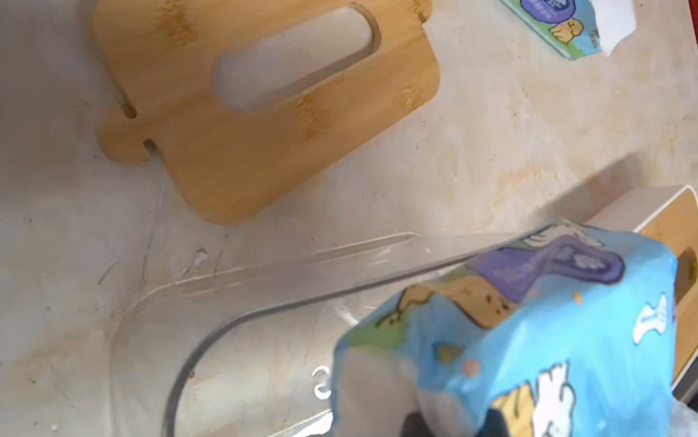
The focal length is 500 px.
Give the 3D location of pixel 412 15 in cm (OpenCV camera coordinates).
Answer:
(4.2, -12.1, 30.8)

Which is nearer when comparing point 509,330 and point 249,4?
point 509,330

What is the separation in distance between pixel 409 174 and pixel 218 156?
0.372 feet

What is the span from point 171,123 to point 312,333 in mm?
117

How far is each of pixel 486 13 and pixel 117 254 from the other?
27.5 centimetres

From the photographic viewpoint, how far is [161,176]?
24.1 centimetres

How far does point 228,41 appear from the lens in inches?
9.98

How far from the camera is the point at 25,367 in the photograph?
218mm

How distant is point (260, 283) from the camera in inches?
10.29

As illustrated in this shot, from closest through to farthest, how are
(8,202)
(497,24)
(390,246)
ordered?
(8,202) < (390,246) < (497,24)

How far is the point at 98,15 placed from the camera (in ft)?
0.742

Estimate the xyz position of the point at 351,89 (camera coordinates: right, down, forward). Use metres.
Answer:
(0.003, -0.069, 0.286)

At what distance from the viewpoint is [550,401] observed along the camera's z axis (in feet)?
0.306

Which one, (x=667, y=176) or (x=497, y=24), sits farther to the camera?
(x=667, y=176)

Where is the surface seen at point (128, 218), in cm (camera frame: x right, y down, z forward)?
(-8.9, -0.2, 23.5)

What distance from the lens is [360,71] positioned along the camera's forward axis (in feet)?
0.948

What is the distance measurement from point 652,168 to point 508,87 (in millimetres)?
218

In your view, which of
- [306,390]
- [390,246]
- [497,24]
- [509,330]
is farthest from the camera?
[497,24]

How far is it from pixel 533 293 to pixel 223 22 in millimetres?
207

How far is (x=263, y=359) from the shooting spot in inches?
10.23

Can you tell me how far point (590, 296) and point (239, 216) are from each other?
18.3cm

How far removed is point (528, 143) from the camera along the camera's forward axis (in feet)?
1.203

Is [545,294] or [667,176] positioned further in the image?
[667,176]
